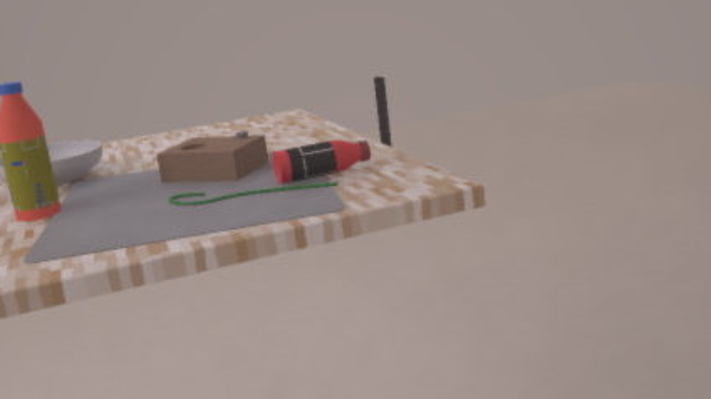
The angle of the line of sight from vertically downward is 74°.
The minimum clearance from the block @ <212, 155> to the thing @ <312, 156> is 62 mm.
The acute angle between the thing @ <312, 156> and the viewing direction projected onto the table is 72°.
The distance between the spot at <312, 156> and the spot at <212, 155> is 162 mm.
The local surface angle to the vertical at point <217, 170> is 0°.
